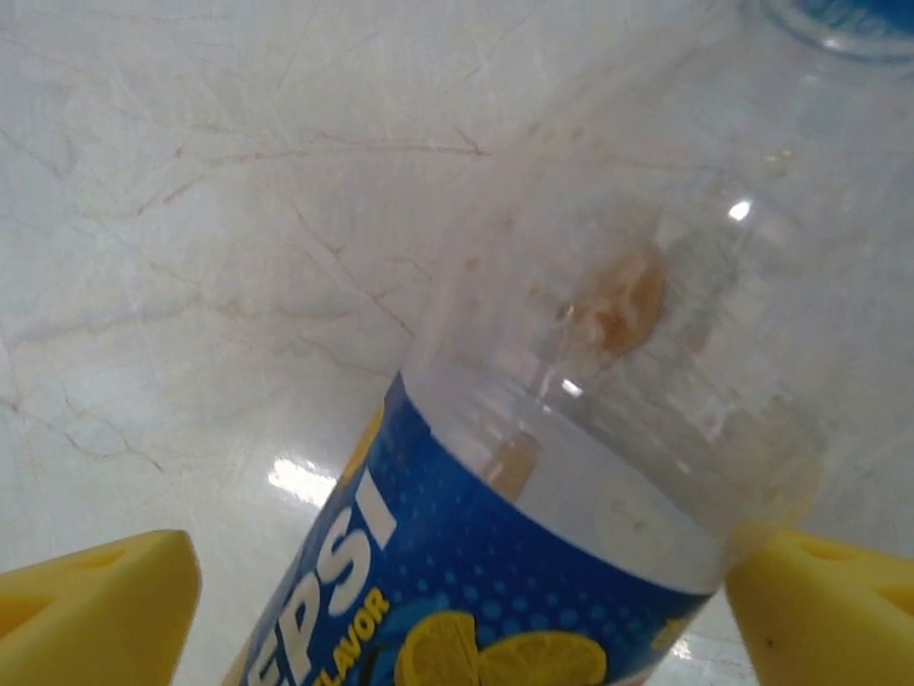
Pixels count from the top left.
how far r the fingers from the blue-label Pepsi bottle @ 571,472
3.6 cm
